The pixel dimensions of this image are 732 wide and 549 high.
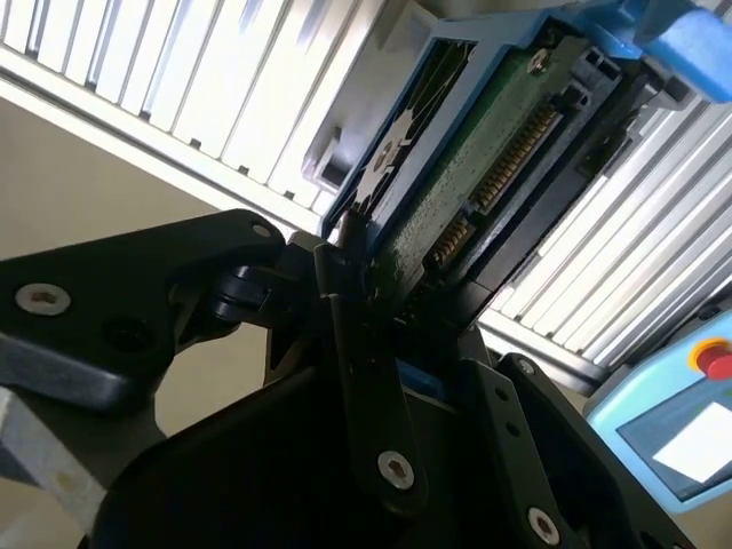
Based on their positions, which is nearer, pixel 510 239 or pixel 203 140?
pixel 510 239

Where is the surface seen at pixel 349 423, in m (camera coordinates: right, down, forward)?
(-0.002, 0.023, 0.070)

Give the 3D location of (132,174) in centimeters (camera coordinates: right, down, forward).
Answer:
(-18.6, -7.9, 36.2)

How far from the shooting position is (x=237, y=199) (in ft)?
1.212

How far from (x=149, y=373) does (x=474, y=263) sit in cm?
7.2

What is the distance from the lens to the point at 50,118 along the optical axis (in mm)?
338

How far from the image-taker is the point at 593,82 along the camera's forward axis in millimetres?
90

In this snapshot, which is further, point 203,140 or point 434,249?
point 203,140

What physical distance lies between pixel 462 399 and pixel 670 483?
0.522 metres

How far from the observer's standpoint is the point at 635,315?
41.7 centimetres

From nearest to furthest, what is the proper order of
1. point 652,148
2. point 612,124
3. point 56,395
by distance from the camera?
1. point 56,395
2. point 612,124
3. point 652,148

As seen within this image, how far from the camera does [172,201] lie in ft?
1.224

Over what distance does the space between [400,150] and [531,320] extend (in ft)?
1.043

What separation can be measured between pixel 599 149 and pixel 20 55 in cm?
39.4

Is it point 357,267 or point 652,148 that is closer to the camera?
point 357,267

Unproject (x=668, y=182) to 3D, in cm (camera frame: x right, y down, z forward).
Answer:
(24.2, -7.2, 35.6)

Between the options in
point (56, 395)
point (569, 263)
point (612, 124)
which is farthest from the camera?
point (569, 263)

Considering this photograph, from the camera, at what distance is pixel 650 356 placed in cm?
40.5

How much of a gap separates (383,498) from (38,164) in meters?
0.415

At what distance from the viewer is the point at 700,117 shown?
1.089 feet

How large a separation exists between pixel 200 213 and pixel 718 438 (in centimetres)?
53.9

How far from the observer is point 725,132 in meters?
0.337

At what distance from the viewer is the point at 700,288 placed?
0.403 m
